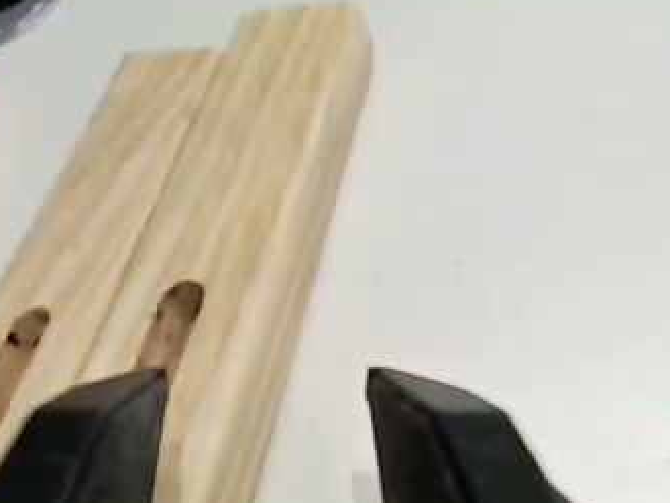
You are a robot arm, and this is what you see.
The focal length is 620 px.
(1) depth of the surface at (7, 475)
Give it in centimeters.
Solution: 5.8 centimeters
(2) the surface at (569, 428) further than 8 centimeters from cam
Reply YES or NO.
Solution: YES
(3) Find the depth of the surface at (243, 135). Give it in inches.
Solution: 6.4 inches
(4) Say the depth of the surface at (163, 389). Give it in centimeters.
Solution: 9.5 centimeters
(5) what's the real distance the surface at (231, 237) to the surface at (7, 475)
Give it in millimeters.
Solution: 86 millimeters
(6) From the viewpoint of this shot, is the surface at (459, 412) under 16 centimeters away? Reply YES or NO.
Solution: YES
